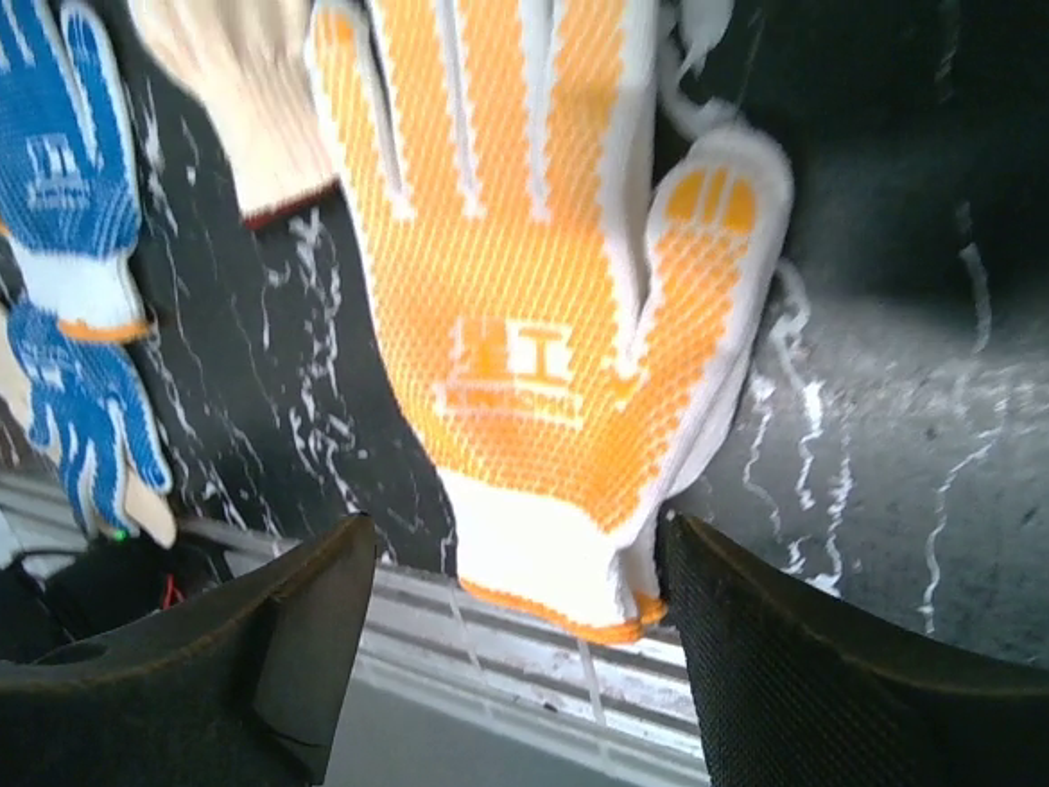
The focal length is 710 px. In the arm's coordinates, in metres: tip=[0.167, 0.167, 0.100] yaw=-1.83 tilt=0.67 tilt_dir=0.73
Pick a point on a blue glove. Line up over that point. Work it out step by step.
Blue glove: at (43, 88)
Spot straight below the gripper: (657, 408)
Offset right in the picture ≈ -0.325 m
Offset up in the picture ≈ 0.071 m
Picture right, in the arm's axes = (cos(yaw), sin(yaw)) = (cos(-1.83), sin(-1.83)) = (-0.256, -0.967)
Picture up, in the arm's axes = (-sin(yaw), cos(yaw)) = (0.967, -0.256)
Move = offset right × picture right + offset up × picture up = -0.325 × (-0.256, -0.967) + 0.071 × (0.967, -0.256) = (0.152, 0.296) m
New position = tip + move = (0.167, 0.167) + (0.152, 0.296) = (0.319, 0.463) m
Length of the move = √(0.152² + 0.296²) = 0.333 m
Already lined up (within 0.02 m)? 0.333 ≥ 0.02, so no
